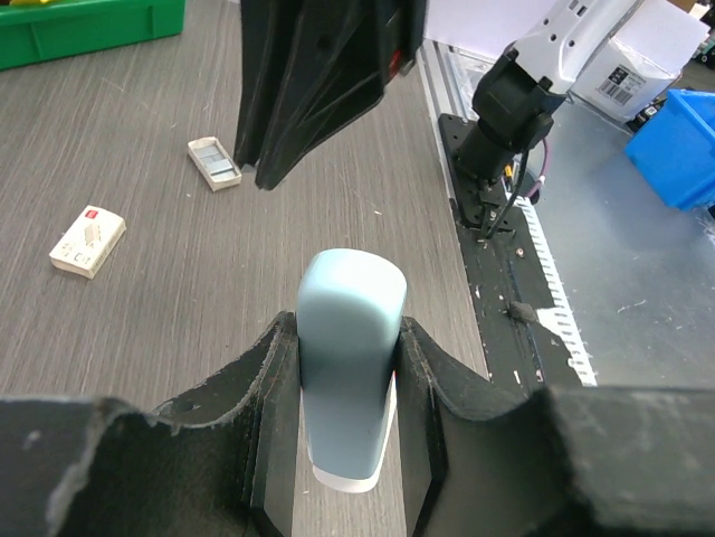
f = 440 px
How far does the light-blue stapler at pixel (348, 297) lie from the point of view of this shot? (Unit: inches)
4.4 in from the camera.
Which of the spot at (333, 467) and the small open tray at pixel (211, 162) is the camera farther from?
It would be the small open tray at pixel (211, 162).
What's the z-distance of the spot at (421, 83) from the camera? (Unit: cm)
It's about 66.4 cm away.
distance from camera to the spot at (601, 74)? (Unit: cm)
It's roughly 75.5 cm from the lens.
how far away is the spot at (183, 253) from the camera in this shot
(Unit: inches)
Somewhere near 14.9 in.
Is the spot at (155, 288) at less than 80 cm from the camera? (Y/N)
Y
